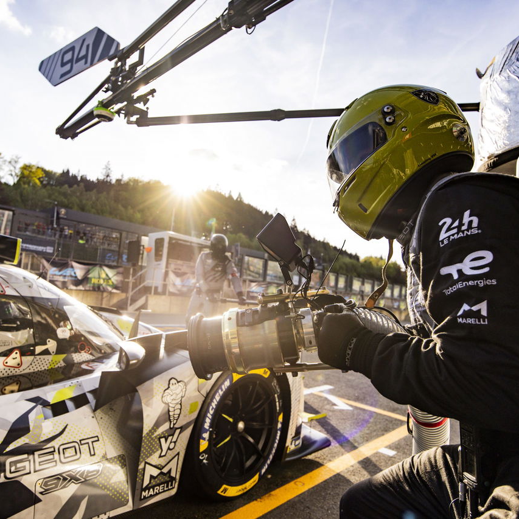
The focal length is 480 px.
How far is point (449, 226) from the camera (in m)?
0.709
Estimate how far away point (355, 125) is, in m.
1.020
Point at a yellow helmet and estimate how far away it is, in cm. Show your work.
Pixel: (393, 155)
Opposite edges: (340, 217), (445, 94)
Span in pixels = sqrt((445 - 340)^2 + (217 - 94)^2) = 162 px
True span: about 33.4 cm
Distance = focal length * true span / span in pixels = 480 * 33.4 / 162 = 99.0 cm
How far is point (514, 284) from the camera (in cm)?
64.8
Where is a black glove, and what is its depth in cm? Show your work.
Pixel: (345, 341)
Opposite edges: (320, 327), (370, 356)
Span in pixels = sqrt((370 - 320)^2 + (356 - 327)^2) = 58 px
True span: about 9.7 cm
Distance = focal length * true span / span in pixels = 480 * 9.7 / 58 = 80.3 cm
